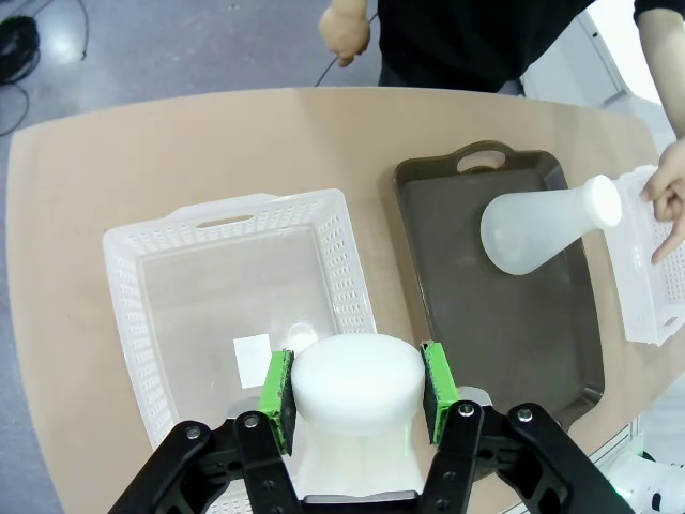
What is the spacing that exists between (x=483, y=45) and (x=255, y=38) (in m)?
1.22

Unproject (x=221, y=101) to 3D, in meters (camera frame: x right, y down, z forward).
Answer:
(-0.138, -0.183, 0.401)

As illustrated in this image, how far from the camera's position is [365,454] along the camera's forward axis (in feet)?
0.41

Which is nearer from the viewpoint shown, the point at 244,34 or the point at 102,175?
the point at 102,175

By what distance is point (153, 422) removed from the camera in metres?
0.28

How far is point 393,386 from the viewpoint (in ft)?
0.41

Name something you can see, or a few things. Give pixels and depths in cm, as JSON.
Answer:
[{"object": "frosted white flask", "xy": [353, 412], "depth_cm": 11.9}]

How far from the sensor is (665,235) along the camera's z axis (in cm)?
57.2

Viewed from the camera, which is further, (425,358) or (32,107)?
(32,107)

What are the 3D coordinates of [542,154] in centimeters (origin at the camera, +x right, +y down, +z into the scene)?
(29.0, -15.6, 49.7)

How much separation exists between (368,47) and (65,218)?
1529 millimetres

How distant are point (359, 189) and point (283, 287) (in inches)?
5.52

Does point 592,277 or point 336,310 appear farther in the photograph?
point 592,277

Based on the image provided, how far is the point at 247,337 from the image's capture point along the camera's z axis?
1.216 feet

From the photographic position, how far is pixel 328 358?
136 mm

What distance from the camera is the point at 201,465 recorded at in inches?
3.63

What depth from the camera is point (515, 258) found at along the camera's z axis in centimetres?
42.8

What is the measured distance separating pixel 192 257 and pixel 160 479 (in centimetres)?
31.2
